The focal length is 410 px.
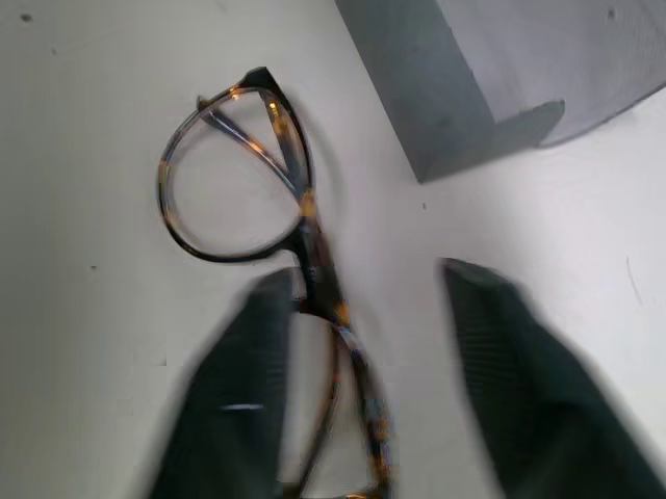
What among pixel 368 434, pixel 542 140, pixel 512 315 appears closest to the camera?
pixel 512 315

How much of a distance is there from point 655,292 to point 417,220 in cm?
9.9

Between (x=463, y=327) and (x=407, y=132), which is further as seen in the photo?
(x=407, y=132)

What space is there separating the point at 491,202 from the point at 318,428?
10.0 centimetres

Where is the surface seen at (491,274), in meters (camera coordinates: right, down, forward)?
(0.035, 0.006, 0.088)

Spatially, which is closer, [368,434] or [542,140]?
[368,434]

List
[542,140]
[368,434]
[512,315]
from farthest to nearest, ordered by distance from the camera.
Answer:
[542,140] > [368,434] > [512,315]

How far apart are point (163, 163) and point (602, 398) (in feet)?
0.411

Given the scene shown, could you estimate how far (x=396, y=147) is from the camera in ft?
0.493

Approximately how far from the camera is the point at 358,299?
4.93 inches

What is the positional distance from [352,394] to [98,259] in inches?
3.20

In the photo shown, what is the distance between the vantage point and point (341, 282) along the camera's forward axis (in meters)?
0.126

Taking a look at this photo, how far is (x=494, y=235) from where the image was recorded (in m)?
0.146

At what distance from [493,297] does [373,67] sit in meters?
0.106

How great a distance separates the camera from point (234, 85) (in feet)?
0.458

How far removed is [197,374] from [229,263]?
0.182ft

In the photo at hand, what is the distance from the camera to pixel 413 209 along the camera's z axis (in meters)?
0.143

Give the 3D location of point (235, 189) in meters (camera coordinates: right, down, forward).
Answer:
(-0.029, -0.019, 0.130)

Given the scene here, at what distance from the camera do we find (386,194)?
143mm

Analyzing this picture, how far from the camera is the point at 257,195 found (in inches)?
5.17

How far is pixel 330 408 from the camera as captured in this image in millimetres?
111

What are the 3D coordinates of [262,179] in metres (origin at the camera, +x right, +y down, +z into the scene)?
(-0.021, -0.023, 0.133)

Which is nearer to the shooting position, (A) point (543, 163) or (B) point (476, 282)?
(B) point (476, 282)
